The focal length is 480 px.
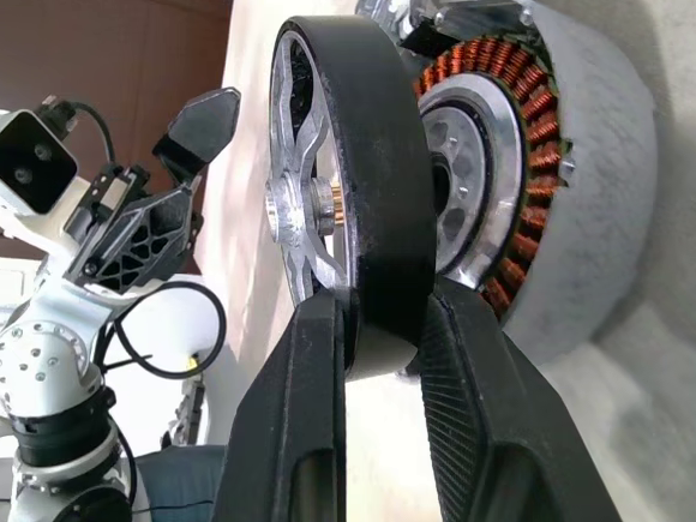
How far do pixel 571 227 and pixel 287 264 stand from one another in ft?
0.330

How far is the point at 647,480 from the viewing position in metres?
0.098

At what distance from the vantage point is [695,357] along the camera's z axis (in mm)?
90

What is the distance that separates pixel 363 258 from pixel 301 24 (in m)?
0.053

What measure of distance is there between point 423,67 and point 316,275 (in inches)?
3.08

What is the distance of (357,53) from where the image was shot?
0.294ft

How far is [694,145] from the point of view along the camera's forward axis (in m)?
0.093

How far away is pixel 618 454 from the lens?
0.340ft

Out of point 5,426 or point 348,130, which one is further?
point 5,426

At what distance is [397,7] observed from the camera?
6.13 inches

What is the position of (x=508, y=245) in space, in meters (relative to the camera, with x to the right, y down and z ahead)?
(0.035, -0.003, 0.106)

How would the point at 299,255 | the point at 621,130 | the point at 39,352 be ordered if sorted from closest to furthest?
the point at 621,130 < the point at 299,255 < the point at 39,352

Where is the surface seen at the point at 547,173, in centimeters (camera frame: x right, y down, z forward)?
(4.1, -1.8, 9.8)

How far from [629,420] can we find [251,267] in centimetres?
34.0

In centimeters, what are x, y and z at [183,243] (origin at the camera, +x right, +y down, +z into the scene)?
(-7.9, -0.9, 22.3)

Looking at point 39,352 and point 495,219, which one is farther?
point 39,352

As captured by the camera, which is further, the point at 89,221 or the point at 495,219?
the point at 89,221

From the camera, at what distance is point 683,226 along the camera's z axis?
3.69 inches

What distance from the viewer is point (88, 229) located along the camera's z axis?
231 millimetres

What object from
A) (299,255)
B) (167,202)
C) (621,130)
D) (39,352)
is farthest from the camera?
(39,352)

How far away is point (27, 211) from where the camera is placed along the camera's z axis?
219mm

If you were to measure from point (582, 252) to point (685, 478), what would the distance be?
0.153 ft

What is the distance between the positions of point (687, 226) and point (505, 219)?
0.034m
